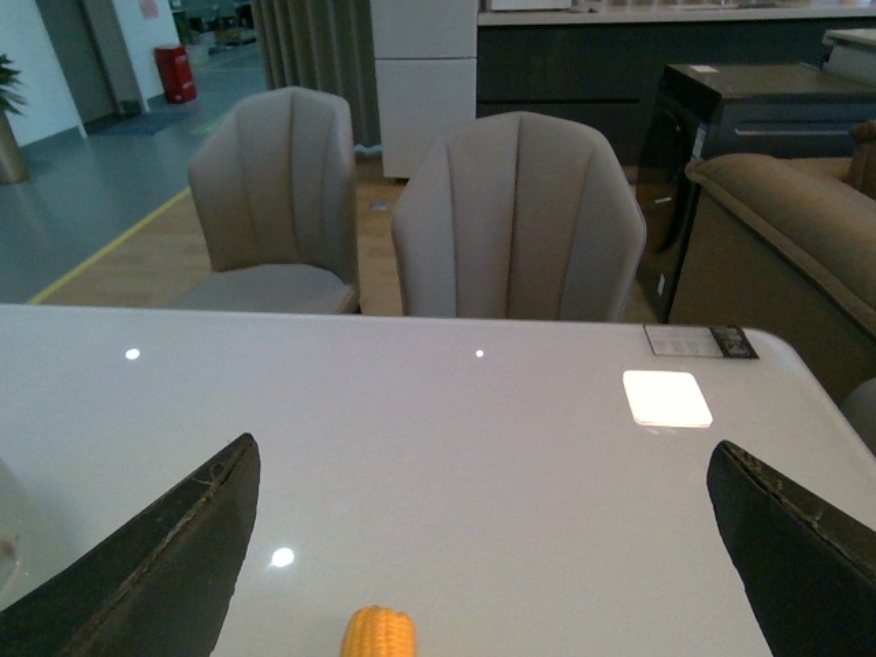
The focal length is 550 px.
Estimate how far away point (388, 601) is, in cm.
44.5
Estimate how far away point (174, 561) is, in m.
0.07
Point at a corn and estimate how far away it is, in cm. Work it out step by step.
Position in the image: (378, 630)
Endpoints: (346, 630), (414, 630)
Span in pixels = 414 − 346 = 68 px
True span ≈ 4.6 cm
Distance from the camera = focal length × true span / span in pixels = 550 × 4.6 / 68 = 37.2 cm
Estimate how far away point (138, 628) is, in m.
0.07
